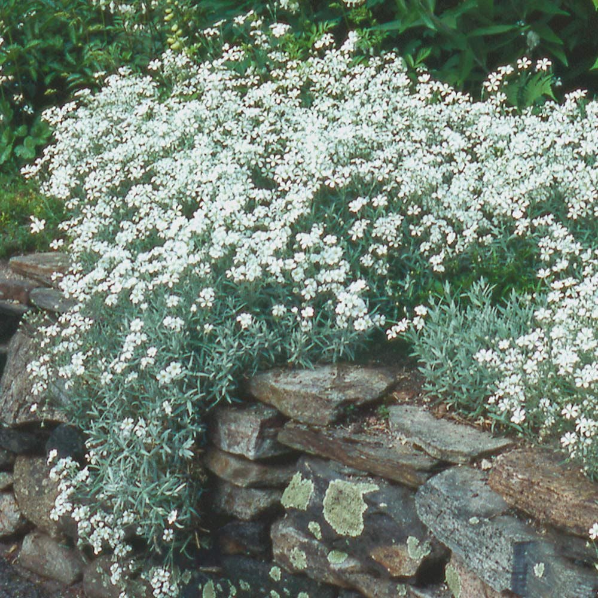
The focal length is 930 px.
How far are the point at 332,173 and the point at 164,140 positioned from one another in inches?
46.8

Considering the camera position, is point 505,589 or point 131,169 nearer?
point 505,589

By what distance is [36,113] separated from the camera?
7.20m

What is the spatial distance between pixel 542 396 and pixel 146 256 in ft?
6.73

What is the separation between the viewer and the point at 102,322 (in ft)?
15.7

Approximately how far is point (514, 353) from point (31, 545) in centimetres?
309

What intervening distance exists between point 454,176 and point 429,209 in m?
0.27

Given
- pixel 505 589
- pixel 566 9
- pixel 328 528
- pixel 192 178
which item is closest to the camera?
pixel 505 589

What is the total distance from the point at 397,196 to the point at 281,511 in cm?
166

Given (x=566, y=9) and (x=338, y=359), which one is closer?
(x=338, y=359)

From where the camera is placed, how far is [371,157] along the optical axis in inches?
195

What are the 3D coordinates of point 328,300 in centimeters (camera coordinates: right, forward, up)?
(14, 443, -1)

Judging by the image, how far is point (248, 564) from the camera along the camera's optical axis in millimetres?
4359

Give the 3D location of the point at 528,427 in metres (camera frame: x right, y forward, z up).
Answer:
(0.91, 3.65, -0.51)

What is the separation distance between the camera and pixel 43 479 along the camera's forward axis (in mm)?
5105

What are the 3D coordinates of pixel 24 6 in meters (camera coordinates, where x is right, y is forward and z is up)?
(-2.16, 7.30, 2.30)

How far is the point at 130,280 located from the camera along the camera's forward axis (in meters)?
4.43

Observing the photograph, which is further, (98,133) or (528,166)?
(98,133)

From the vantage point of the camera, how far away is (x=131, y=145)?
220 inches

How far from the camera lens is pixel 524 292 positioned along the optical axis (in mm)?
4273

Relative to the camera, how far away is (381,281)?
462cm

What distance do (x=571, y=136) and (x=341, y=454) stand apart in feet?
7.17

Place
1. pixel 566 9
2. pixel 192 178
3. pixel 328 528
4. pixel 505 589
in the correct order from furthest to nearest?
pixel 566 9 > pixel 192 178 > pixel 328 528 > pixel 505 589
